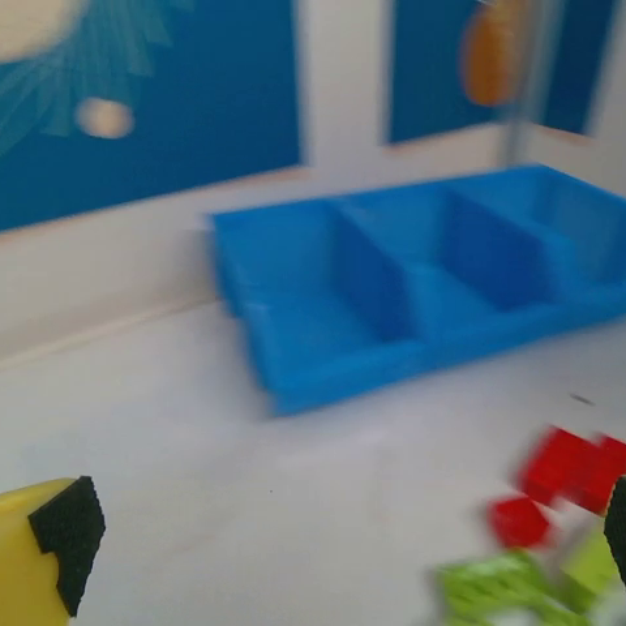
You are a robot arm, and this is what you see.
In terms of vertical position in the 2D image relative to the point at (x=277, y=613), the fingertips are further up.
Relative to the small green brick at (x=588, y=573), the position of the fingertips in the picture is higher.
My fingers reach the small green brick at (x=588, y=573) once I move 0.142 meters right, 0.193 meters down and 0.133 meters forward.
